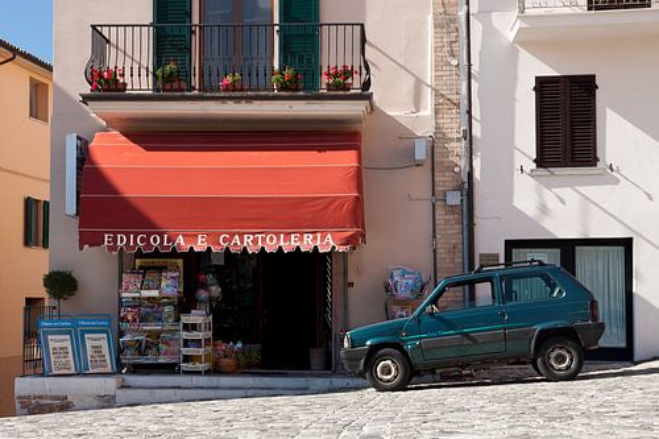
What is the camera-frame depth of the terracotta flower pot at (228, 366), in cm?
1782.8
